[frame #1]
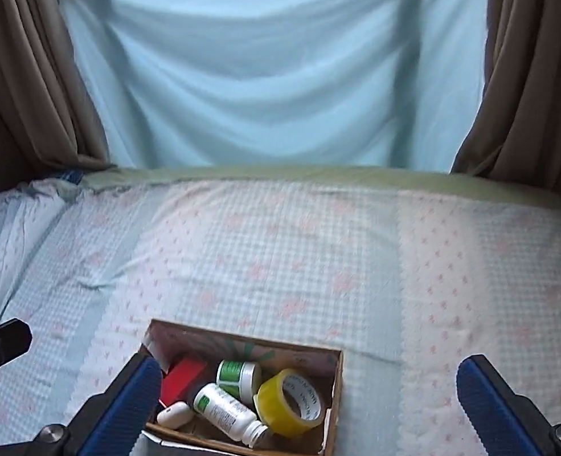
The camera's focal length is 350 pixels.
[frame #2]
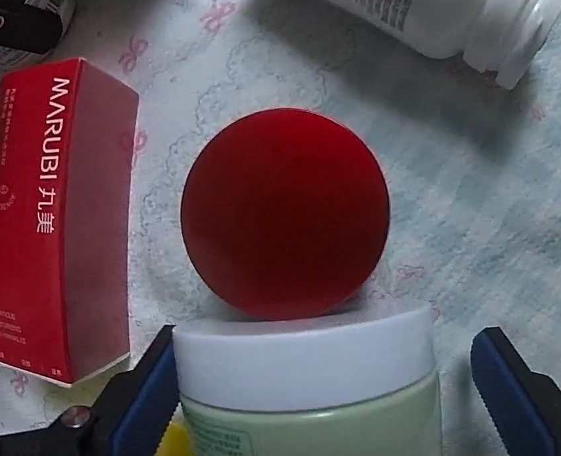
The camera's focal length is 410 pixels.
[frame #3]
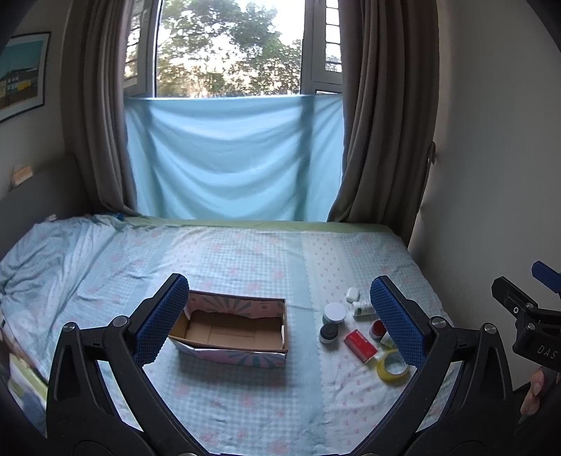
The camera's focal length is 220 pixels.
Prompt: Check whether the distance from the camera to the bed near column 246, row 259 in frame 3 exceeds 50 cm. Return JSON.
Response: {"estimate": true}

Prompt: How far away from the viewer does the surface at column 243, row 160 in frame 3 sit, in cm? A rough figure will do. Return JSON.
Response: {"estimate_cm": 115}

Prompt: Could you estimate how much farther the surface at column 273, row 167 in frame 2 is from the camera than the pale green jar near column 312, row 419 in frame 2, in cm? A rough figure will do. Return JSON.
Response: {"estimate_cm": 3}

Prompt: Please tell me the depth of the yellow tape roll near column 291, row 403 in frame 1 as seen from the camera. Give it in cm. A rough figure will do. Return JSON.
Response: {"estimate_cm": 45}

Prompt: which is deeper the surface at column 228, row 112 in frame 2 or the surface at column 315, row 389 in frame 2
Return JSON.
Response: {"estimate": "surface at column 228, row 112 in frame 2"}

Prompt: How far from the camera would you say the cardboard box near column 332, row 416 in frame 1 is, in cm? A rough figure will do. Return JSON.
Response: {"estimate_cm": 39}

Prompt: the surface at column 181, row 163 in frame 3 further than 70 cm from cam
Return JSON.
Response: {"estimate": true}

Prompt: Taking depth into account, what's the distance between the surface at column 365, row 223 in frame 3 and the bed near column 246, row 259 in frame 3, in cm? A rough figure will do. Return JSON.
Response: {"estimate_cm": 65}

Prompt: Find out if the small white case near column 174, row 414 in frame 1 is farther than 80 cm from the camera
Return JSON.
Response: {"estimate": false}

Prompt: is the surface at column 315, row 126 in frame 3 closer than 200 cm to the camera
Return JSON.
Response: {"estimate": true}

